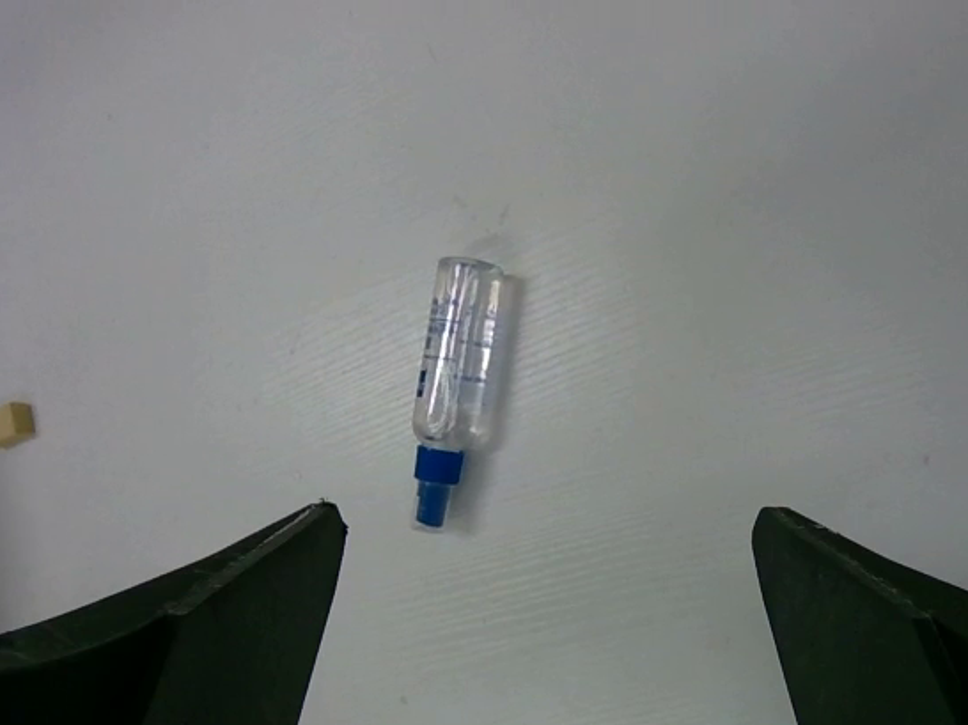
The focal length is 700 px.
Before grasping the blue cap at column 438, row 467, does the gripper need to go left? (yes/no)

yes

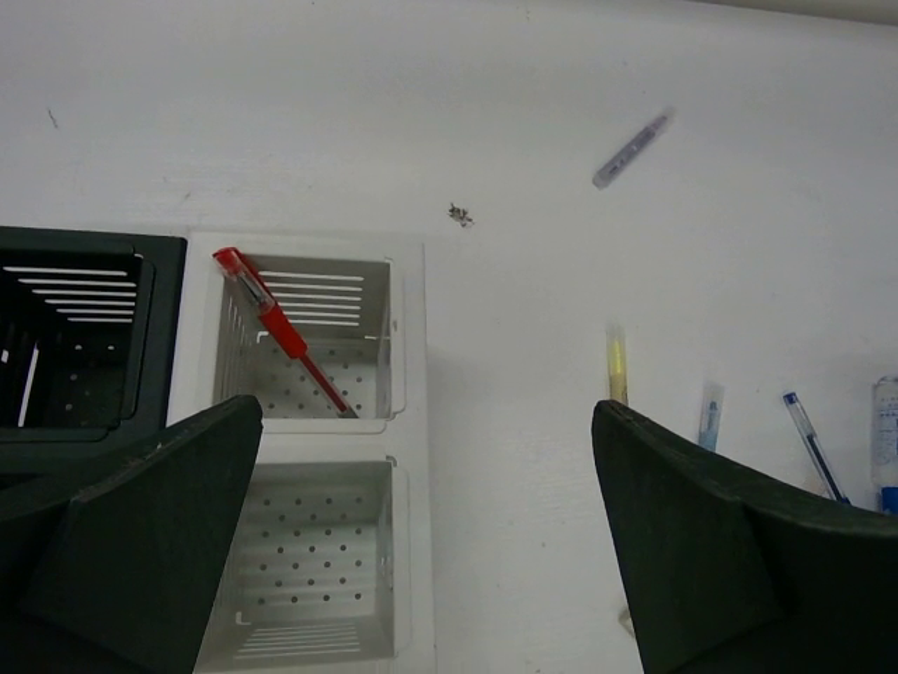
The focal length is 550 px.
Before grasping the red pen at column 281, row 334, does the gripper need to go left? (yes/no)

yes

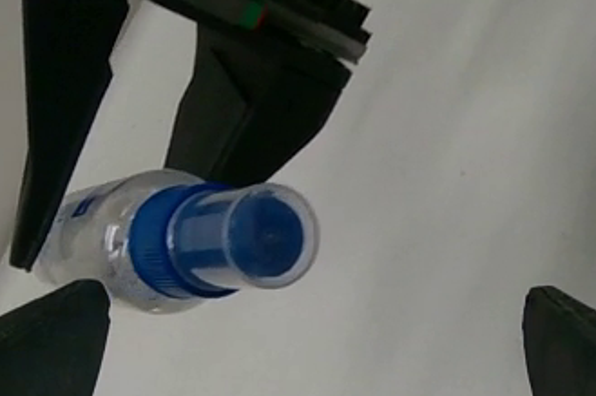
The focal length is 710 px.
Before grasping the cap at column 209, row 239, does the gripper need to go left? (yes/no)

yes

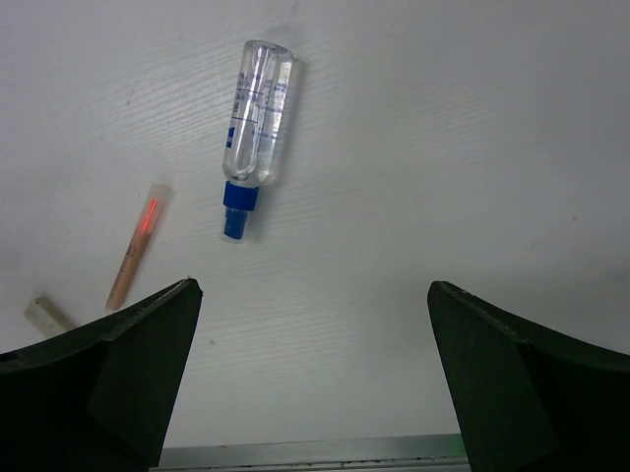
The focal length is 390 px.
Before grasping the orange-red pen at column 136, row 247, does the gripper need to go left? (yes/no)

yes

